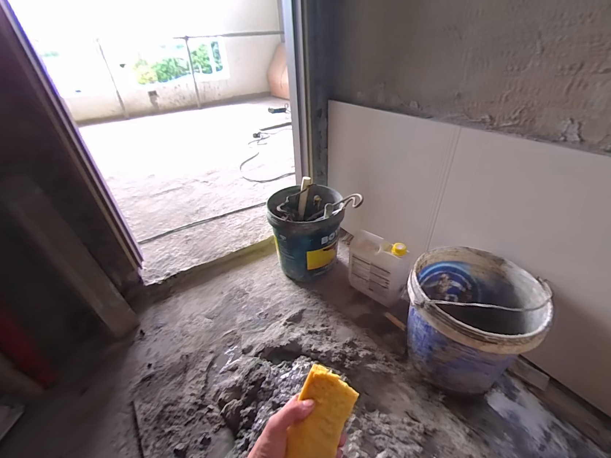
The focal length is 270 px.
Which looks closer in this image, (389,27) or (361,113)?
(389,27)

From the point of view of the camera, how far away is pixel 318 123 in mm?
1207

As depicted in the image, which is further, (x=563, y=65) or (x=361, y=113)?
(x=361, y=113)

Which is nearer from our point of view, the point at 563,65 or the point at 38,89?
the point at 563,65

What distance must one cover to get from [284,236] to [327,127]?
22.21 inches

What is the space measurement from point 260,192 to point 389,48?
42.02 inches

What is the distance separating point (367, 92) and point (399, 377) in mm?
954

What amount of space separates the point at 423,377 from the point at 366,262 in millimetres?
383

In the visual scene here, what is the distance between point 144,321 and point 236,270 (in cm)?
38.5

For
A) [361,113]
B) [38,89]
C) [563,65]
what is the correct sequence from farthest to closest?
1. [361,113]
2. [38,89]
3. [563,65]

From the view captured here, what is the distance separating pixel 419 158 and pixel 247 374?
82.8 cm

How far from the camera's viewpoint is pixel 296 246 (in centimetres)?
99.9

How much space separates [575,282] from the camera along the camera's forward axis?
25.39 inches

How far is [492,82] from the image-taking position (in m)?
0.665

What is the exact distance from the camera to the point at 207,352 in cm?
85.7

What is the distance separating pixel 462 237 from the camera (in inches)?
33.61

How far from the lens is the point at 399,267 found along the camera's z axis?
899 mm

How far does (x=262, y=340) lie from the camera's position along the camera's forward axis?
85.2cm

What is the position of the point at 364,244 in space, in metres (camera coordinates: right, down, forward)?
(0.214, 0.056, 0.978)

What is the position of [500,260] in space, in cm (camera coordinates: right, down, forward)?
(53.8, 8.7, 74.6)

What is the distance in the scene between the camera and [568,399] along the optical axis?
2.376ft

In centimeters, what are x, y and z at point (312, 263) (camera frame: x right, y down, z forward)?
(2.8, 13.6, 107.1)

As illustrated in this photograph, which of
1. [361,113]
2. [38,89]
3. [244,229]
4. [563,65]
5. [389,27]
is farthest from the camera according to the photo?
[244,229]
